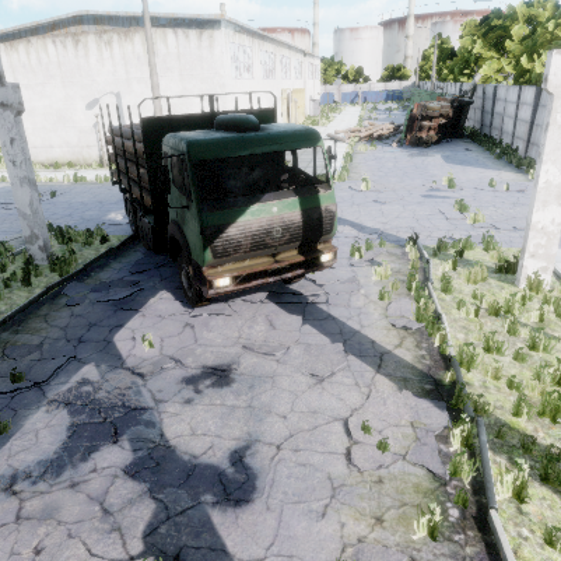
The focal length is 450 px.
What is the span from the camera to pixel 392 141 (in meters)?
33.9

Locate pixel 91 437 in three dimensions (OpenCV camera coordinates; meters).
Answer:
(-2.70, 2.21, 6.32)

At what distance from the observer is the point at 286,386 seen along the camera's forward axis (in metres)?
7.30

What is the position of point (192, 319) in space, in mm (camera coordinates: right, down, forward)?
(-1862, 798, 9285)

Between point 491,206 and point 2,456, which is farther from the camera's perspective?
point 491,206

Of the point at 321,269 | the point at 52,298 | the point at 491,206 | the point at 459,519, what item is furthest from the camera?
the point at 491,206

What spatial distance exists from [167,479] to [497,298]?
7.31 m

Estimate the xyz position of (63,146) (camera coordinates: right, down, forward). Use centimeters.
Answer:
(-1455, -902, 2880)

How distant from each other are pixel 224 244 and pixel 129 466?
390cm

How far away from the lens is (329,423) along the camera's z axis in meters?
6.53

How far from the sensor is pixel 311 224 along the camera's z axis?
28.9 feet

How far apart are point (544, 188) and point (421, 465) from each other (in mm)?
6674

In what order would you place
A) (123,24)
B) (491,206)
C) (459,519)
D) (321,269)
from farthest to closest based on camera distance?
(123,24) → (491,206) → (321,269) → (459,519)

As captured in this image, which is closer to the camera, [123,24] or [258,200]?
[258,200]

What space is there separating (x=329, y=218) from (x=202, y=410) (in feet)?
14.6

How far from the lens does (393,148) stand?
3086 cm

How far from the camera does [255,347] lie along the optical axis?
8.22 meters

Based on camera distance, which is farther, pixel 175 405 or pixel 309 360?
pixel 309 360

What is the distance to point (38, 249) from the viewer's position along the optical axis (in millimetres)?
12461

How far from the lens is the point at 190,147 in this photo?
7.69 metres

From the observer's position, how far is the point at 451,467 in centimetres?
558

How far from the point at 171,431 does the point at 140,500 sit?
1142 mm

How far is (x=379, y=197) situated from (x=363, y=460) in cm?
1415
